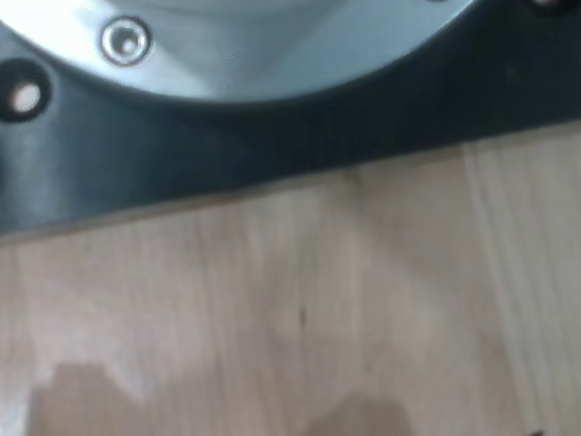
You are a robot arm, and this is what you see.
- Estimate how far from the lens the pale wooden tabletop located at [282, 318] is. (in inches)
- approx. 6.8 inches
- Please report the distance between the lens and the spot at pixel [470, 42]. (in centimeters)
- approx. 16.9 centimeters
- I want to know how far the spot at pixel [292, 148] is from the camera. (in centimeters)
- approx. 16.9 centimeters
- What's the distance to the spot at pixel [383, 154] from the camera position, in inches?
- approx. 6.6 inches
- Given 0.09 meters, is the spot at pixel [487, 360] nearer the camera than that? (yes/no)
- no
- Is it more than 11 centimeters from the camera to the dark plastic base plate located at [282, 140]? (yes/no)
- yes
